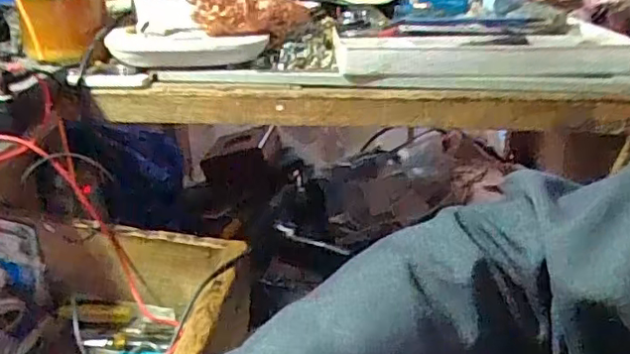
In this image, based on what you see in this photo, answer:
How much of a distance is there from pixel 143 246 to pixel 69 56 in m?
0.23

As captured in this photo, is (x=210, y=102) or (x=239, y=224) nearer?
(x=210, y=102)

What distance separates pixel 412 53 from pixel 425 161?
0.43 meters

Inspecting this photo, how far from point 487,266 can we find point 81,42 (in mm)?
523

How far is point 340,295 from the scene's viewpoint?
309 millimetres

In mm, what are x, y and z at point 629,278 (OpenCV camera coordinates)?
(144, 47, 284)

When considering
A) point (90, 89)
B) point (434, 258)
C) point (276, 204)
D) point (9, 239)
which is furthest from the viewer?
point (276, 204)

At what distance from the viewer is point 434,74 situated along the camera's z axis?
22.31 inches

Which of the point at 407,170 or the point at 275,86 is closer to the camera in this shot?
the point at 275,86

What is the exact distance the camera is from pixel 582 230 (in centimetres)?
30.4

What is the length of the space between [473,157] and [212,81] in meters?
0.51

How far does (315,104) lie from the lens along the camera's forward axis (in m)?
0.57

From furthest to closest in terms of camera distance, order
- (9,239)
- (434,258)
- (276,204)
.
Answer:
(276,204), (9,239), (434,258)

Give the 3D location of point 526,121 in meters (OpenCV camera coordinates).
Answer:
(0.190, -0.050, 0.561)

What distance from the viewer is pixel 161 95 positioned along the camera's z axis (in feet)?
1.89

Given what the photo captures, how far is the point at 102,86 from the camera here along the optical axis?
58.5 centimetres

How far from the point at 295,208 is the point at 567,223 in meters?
0.65

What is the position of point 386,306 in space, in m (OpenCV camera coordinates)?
(0.036, 0.066, 0.302)

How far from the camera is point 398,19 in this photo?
668mm

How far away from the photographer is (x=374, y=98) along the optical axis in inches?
22.32

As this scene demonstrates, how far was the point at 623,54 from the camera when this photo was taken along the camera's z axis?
1.876ft

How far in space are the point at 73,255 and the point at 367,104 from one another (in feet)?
1.01

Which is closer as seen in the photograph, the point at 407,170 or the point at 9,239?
the point at 9,239
